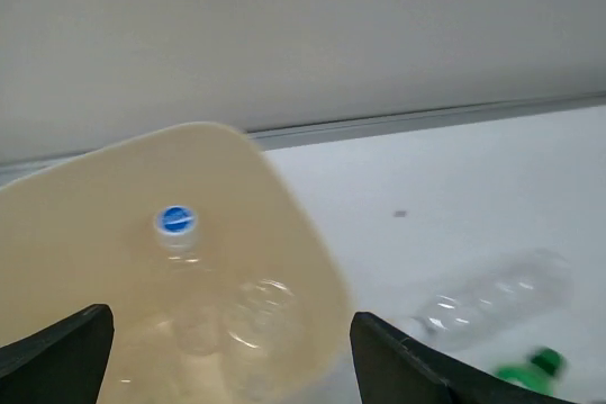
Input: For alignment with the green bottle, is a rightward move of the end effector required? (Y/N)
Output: Y
